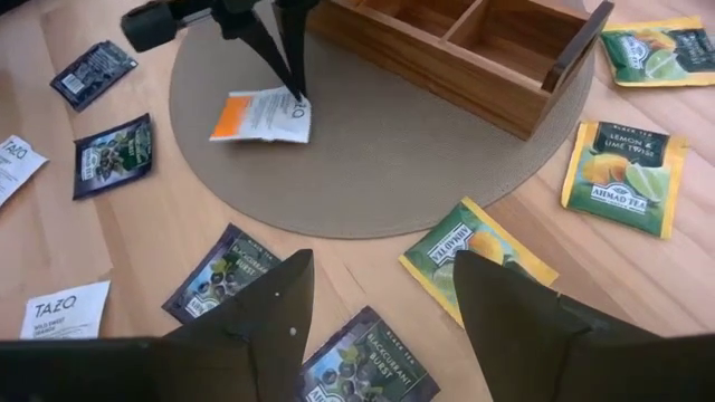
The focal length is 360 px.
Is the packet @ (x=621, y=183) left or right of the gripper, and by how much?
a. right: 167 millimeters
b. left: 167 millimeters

a

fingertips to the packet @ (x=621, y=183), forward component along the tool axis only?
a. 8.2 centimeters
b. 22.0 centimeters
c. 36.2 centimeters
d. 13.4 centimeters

d

